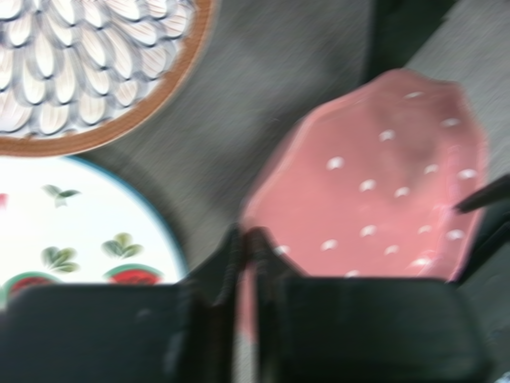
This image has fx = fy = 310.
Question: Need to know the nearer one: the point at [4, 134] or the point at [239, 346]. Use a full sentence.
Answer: Of the point at [4, 134] and the point at [239, 346], nearest the camera position is the point at [4, 134].

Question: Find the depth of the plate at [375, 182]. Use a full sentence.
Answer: Seen from the camera, the plate at [375, 182] lies at a depth of 18.6 centimetres.

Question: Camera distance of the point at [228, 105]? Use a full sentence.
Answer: The point at [228, 105] appears at a camera distance of 20.8 centimetres.

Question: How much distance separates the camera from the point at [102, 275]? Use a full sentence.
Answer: The distance between the lens and the point at [102, 275] is 21.4 centimetres.

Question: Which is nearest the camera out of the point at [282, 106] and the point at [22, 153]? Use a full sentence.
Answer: Looking at the point at [282, 106] and the point at [22, 153], the camera sits closer to the point at [22, 153].

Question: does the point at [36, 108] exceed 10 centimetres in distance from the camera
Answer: yep

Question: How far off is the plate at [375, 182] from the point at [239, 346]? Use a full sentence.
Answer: The vector from the point at [239, 346] to the plate at [375, 182] has a length of 16.6 centimetres.

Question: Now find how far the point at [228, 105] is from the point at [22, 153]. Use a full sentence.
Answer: The real-world distance between the point at [22, 153] and the point at [228, 105] is approximately 12.1 centimetres.

